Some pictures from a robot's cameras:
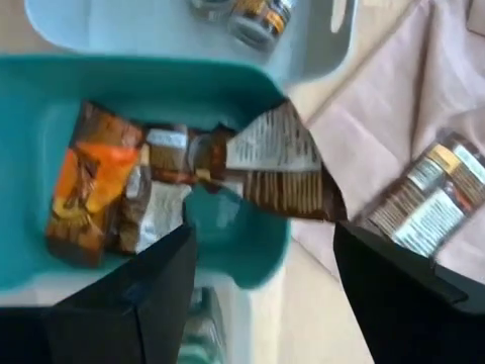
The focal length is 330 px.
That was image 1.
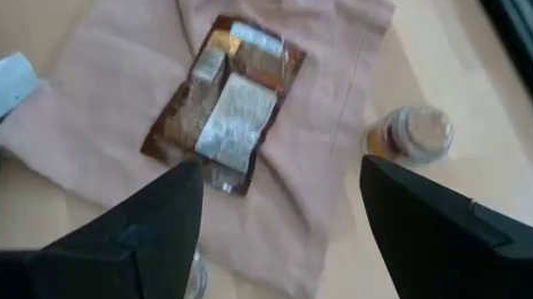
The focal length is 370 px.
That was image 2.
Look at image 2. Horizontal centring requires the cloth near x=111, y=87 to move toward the right.
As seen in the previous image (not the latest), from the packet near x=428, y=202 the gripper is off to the left.
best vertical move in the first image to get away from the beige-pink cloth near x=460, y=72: down
